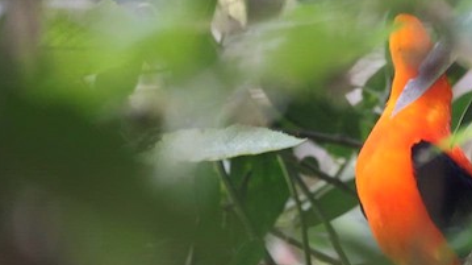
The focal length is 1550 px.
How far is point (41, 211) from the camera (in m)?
0.687
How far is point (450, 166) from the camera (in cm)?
157.5
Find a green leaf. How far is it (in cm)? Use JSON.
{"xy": [221, 143], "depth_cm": 118.3}
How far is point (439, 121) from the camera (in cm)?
159.9
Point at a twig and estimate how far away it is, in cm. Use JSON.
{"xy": [301, 222], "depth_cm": 159.6}
